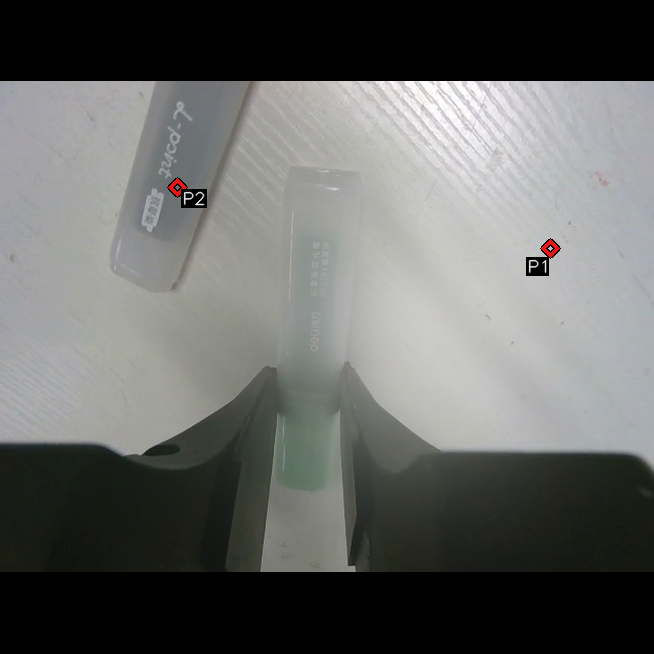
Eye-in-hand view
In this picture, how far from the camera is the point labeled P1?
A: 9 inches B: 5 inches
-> B: 5 inches
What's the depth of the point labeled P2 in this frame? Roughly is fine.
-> 5 inches.
